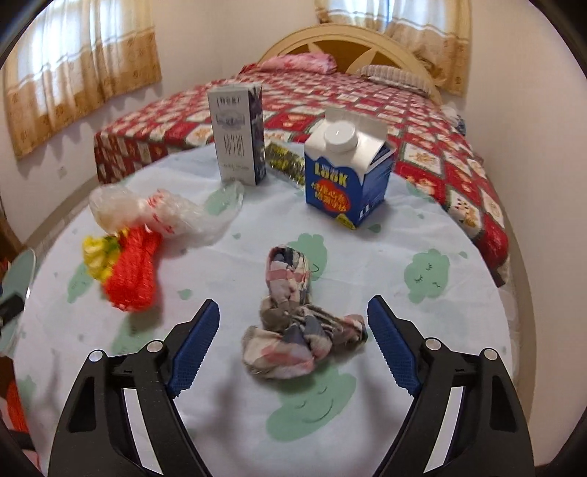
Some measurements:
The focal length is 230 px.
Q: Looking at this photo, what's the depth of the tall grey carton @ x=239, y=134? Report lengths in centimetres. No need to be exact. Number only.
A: 24
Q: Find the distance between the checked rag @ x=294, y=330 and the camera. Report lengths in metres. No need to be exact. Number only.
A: 0.13
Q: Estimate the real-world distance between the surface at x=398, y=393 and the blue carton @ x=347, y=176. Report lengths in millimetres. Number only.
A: 186
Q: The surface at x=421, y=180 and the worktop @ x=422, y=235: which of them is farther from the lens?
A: surface at x=421, y=180
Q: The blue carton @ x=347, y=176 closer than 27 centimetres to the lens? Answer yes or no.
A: yes
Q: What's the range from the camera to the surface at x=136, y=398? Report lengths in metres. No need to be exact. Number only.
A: 0.11
